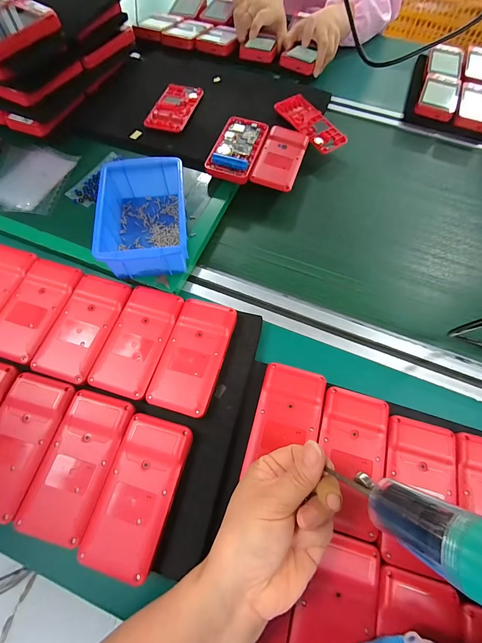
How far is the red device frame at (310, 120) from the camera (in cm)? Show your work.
Edges: (283, 100), (337, 149)
Actual size ≈ 11.5 cm
Size in pixels = √((337 − 283)² + (149 − 100)²) = 73 px
Focal length ≈ 290 px
Distance = focal length × actual size / size in pixels = 290 × 11.5 / 73 = 45.7 cm
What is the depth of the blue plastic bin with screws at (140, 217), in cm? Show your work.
Edges: (141, 157), (141, 277)
Actual size ≈ 14.6 cm
Size in pixels = 277 − 157 = 120 px
Distance = focal length × actual size / size in pixels = 290 × 14.6 / 120 = 35.3 cm
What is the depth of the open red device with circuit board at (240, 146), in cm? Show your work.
Edges: (247, 119), (221, 179)
Actual size ≈ 9.6 cm
Size in pixels = √((247 − 221)² + (179 − 119)²) = 65 px
Distance = focal length × actual size / size in pixels = 290 × 9.6 / 65 = 42.8 cm
